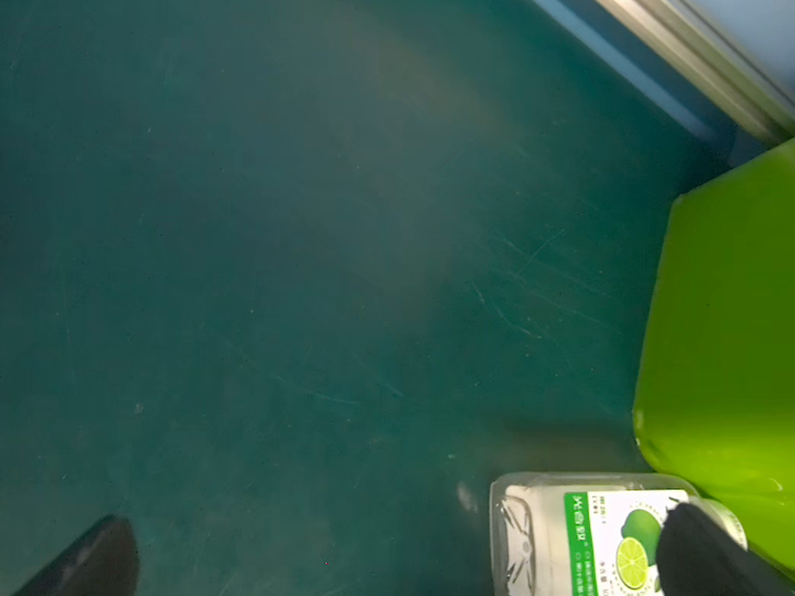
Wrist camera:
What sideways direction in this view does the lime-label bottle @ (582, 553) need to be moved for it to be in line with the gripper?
left
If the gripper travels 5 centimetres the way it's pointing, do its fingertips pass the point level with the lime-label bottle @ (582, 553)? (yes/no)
no
